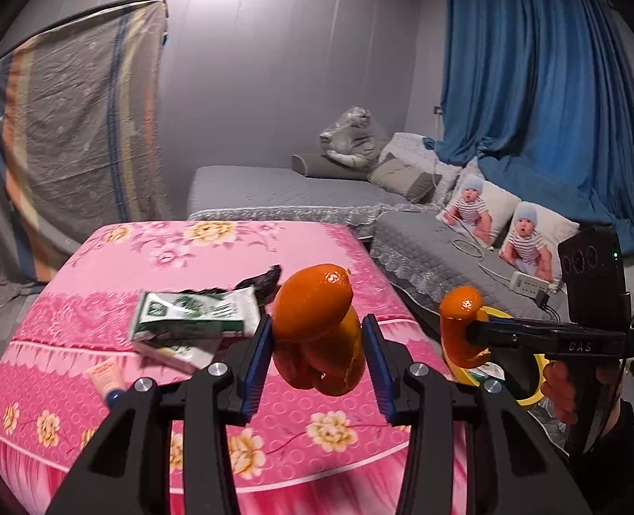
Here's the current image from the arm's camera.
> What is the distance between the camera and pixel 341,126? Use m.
1.781
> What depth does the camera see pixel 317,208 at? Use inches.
48.9
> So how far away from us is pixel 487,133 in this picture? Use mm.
1413
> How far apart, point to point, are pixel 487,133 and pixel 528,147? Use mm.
346
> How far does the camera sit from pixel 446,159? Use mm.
1608
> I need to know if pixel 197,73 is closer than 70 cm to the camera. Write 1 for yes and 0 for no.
0
